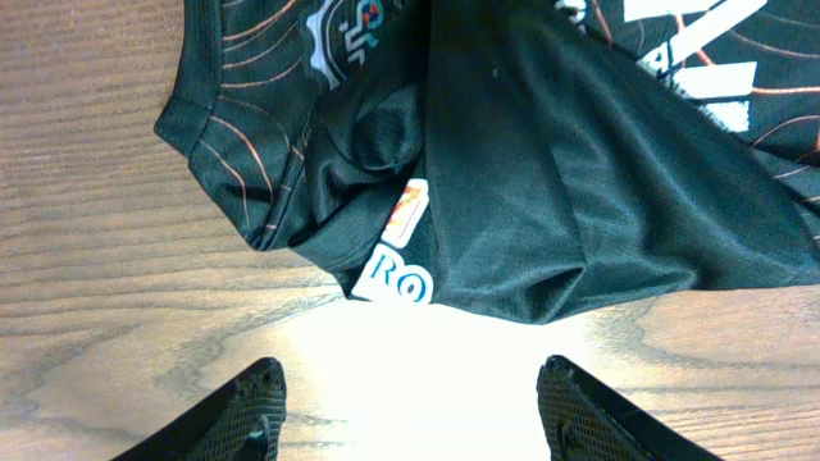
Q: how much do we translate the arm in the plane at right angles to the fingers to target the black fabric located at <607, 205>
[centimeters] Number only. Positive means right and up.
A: (7.6, 1.1)
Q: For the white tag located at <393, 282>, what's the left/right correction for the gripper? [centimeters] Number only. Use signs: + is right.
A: -0.7
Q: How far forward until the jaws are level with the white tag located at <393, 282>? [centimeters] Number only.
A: 6.8
